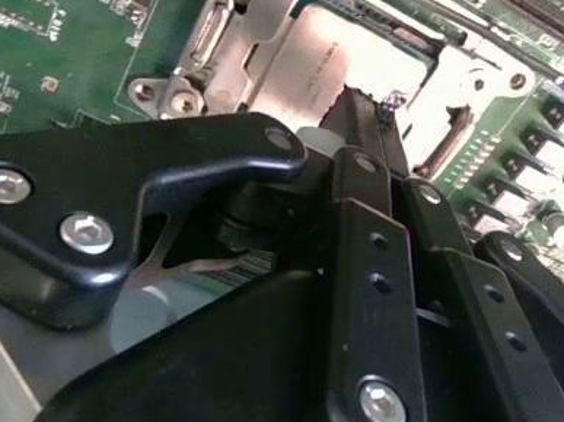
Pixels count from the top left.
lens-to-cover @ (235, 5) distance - 14.9 cm
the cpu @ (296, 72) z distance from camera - 15.6 cm
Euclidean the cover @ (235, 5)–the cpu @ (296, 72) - 2.4 cm
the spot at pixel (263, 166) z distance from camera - 10.3 cm
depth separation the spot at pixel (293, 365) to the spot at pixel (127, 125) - 2.1 cm
